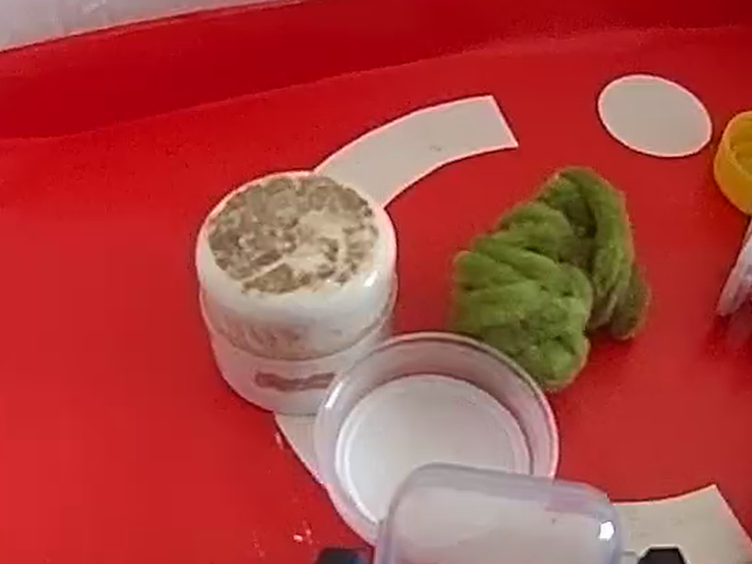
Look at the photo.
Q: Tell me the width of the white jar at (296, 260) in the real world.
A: 1.3 in
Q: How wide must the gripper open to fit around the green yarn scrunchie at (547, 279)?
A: 1.4 in
